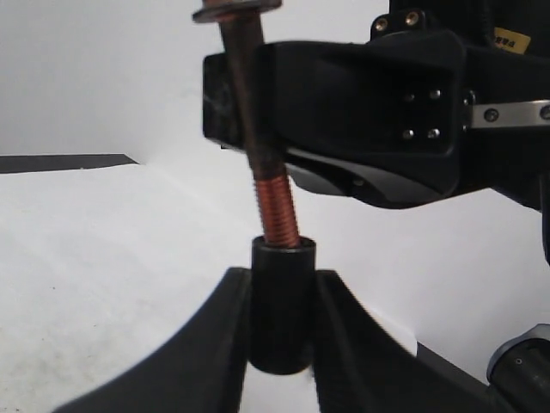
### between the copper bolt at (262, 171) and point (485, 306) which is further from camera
Point (485, 306)

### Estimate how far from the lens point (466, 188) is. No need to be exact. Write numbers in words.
One hundred forty-four millimetres

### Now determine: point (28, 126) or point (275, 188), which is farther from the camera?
Point (28, 126)

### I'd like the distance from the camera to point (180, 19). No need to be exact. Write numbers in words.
Seven hundred seventy-six millimetres

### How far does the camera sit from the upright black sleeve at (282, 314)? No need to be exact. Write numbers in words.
One hundred six millimetres

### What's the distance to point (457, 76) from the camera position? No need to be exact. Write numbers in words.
One hundred twenty-eight millimetres

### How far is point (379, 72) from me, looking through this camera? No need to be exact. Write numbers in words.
One hundred twenty-three millimetres

